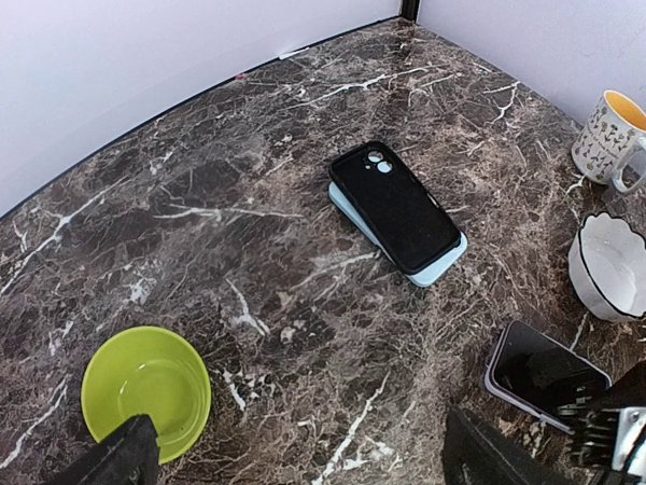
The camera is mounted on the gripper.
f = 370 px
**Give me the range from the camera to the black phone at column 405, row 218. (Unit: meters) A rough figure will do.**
0.36

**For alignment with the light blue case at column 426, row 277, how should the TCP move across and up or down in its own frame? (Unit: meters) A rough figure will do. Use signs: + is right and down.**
0.13, 0.08

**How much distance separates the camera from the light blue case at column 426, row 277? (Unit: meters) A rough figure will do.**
0.34

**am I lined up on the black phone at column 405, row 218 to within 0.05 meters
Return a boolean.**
false

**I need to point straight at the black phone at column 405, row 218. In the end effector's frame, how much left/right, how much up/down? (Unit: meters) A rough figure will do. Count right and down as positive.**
0.11, 0.04

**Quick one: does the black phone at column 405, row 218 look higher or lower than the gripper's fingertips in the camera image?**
higher

